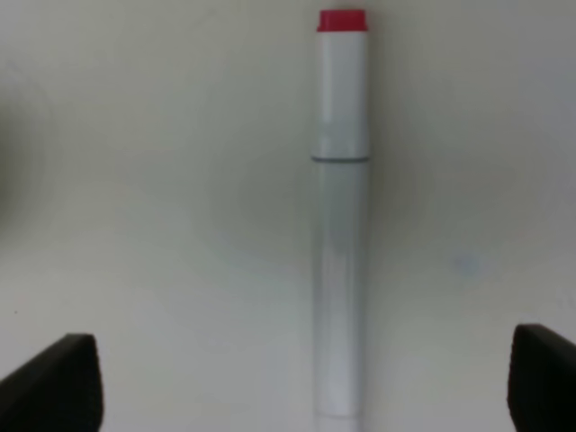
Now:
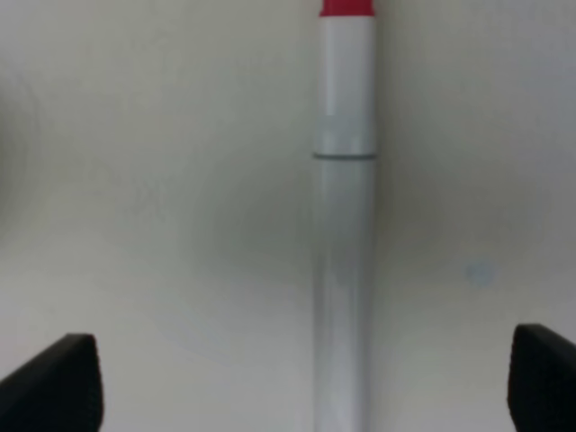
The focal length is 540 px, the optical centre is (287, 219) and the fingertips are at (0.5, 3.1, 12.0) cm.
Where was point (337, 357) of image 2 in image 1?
[334, 346]
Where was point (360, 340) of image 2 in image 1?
[356, 331]
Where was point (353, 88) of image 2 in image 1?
[348, 97]
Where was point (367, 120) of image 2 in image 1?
[361, 125]
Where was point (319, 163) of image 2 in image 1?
[317, 166]
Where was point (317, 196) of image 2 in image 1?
[314, 197]
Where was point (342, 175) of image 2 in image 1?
[338, 177]
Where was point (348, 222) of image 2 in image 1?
[344, 220]
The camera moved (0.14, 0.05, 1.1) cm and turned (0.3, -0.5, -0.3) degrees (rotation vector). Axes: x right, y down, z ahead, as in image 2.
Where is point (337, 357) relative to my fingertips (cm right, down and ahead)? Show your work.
Same point in image 1: (334, 346)
Lens distortion: small
Without the rotation = (334, 346) rotated by (-0.3, 0.5, 0.3) degrees = (338, 349)
Shift in y = 349 - 357 = -8 px, too small to triangulate
Depth by eye ≈ 15.4 cm
Right of the camera = (x - centre x) × depth / focal length = (337 - 287) × 15.4 / 540 = 1.4 cm
Down from the camera = (y - centre y) × depth / focal length = (357 - 219) × 15.4 / 540 = 3.9 cm
From the fingertips = (right, down, depth) - fingertips = (1.4, 3.9, 15.4) - (0.5, 3.1, 12.0) = (0.9, 0.8, 3.4) cm
Would the fingertips close on that exact spot? no
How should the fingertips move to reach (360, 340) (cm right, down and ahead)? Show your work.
Same point in image 1: (356, 331)
Lens distortion: small
Without the rotation = (356, 331) rotated by (-0.3, 0.5, 0.3) degrees = (360, 334)
Shift in y = 334 - 340 = -6 px, too small to triangulate
Depth by eye ≈ 15.3 cm
Right of the camera = (x - centre x) × depth / focal length = (360 - 287) × 15.3 / 540 = 2.1 cm
Down from the camera = (y - centre y) × depth / focal length = (340 - 219) × 15.3 / 540 = 3.4 cm
From the fingertips = (right, down, depth) - fingertips = (2.1, 3.4, 15.3) - (0.5, 3.1, 12.0) = (1.6, 0.3, 3.3) cm
Would the fingertips close on that exact spot? no
